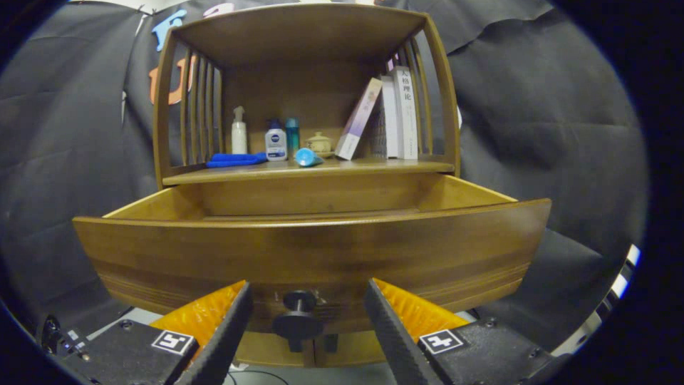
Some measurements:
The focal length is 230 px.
Query: Which is the closer of the two, the wooden top shelf at (298, 31) or the small pot at (318, 143)? Reply in plain English.
Result: Looks like the wooden top shelf.
Query: how far away is the blue cloth at (234, 160) from the camera in this shot
Use metres. Reply in plain English.
Result: Around 0.513 metres.
Query: Range to the point at (462, 90)? Use metres. Reply in plain English.
Result: 0.833 metres from the camera.
Query: Which sits closer to the camera, the countertop at (406, 166) or the white-and-blue bottle at (276, 142), in this frame? Reply in plain English.
Result: That's the countertop.
Query: camera to the point at (271, 254) distance pls
Use metres. Reply in plain English.
Result: Around 0.141 metres.
